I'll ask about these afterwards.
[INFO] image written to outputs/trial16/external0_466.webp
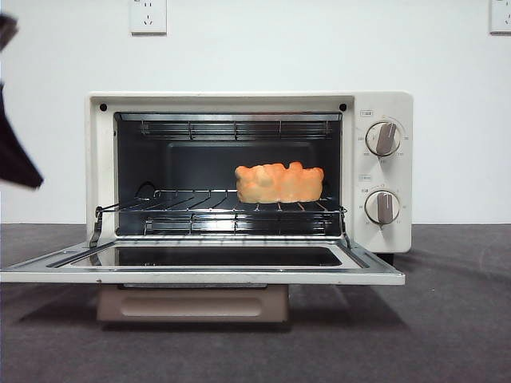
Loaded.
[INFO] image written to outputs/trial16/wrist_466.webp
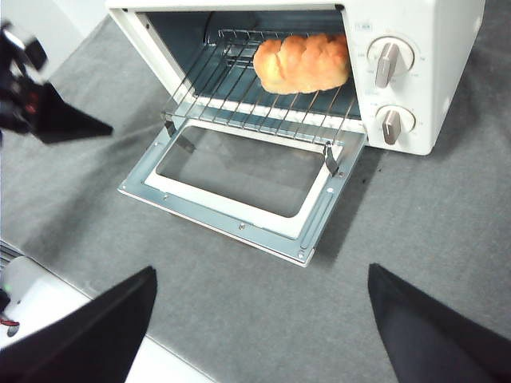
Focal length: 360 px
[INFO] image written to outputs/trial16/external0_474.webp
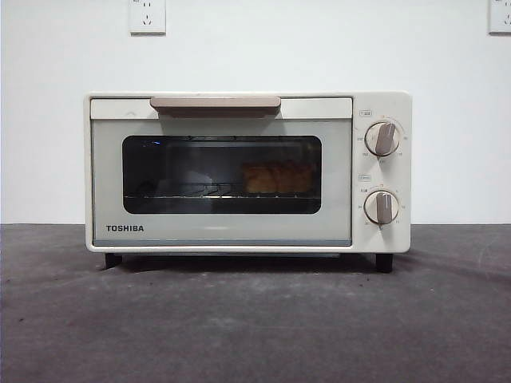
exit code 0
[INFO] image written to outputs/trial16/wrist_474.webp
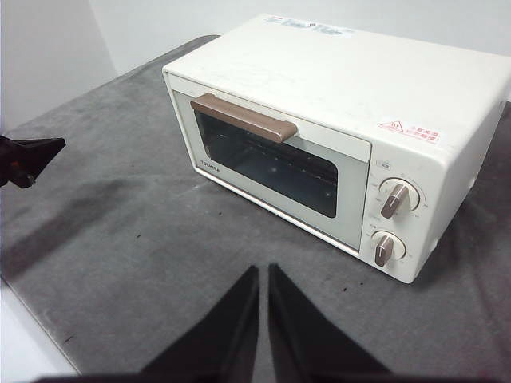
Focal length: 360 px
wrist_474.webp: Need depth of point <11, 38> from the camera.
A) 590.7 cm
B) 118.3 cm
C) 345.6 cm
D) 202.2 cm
B)
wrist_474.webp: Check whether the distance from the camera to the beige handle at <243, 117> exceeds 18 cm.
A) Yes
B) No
A)
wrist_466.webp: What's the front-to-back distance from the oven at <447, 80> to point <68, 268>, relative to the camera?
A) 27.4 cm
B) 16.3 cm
B)
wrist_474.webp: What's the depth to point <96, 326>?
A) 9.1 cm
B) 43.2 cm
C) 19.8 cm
B)
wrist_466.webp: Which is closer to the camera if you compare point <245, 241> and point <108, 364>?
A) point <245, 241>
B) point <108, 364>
B)
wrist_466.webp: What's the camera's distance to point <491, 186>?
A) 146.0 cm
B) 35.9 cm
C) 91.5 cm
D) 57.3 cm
B)
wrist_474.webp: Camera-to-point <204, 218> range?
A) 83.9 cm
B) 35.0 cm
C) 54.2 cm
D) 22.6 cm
C)
